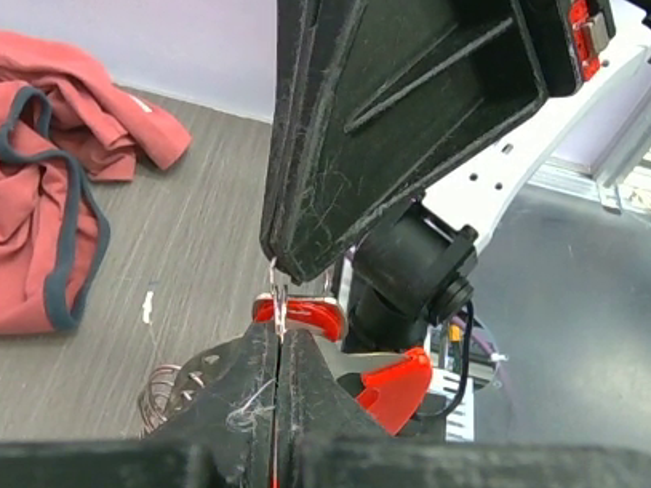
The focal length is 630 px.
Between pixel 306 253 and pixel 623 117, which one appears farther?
pixel 623 117

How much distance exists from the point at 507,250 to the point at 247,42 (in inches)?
14.36

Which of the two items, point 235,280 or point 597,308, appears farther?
point 597,308

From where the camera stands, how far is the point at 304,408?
9.3 centimetres

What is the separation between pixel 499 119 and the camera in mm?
163

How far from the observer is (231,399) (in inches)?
3.80

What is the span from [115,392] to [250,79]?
1.374ft

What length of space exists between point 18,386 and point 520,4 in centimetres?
43.9

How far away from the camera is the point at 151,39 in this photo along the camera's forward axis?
719mm

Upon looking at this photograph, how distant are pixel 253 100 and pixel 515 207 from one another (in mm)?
330

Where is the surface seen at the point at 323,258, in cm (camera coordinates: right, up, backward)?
(-0.1, -0.3, -14.7)

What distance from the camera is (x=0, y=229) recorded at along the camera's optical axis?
50.6 centimetres

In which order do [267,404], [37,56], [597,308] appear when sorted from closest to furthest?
[267,404] → [37,56] → [597,308]

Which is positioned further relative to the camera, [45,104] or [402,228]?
[45,104]

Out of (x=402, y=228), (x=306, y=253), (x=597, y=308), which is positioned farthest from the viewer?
(x=597, y=308)

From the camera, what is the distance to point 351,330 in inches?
21.11

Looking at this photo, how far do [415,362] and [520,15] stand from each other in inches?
3.71

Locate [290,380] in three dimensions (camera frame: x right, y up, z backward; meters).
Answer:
(-0.006, -0.023, -0.106)

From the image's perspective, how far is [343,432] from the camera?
0.277 ft

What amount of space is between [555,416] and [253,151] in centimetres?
39.4

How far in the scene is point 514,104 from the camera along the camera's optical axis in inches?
6.45

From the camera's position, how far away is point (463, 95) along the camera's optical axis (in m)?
0.165

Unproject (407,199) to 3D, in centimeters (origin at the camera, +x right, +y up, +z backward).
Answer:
(2.0, 1.1, -15.8)
